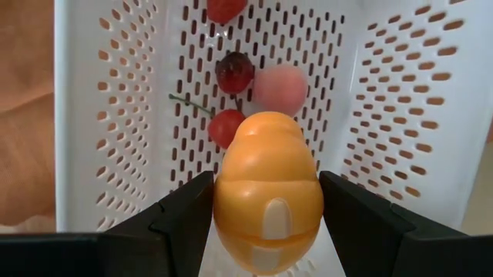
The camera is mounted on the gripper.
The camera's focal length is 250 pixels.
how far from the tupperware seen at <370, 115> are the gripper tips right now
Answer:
approximately 86 millimetres
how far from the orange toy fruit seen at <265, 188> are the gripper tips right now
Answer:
approximately 25 millimetres
